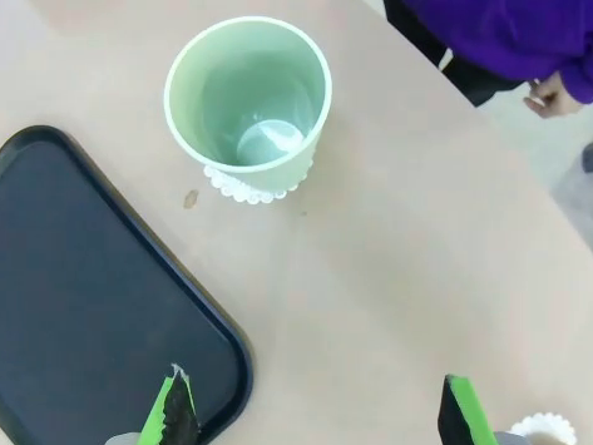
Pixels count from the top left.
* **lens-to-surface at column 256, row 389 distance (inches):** 14.5
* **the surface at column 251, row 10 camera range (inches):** 15.4
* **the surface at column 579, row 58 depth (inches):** 18.0
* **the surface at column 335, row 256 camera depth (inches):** 14.7
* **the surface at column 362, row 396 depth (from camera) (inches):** 14.3
